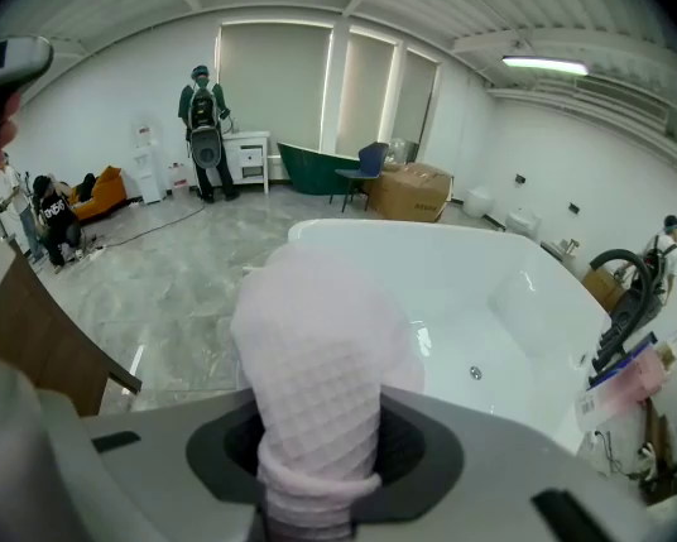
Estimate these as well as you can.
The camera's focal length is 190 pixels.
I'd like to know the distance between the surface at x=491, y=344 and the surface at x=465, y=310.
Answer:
Approximately 0.25 metres.
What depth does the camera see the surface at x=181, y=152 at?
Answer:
Estimated at 2.16 metres.
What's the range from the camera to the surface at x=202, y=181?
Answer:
I'd say 2.02 metres.
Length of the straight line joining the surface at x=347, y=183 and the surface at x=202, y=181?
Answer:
I'd say 2.03 metres.
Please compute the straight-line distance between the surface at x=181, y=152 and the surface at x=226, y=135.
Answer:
Roughly 0.94 metres.
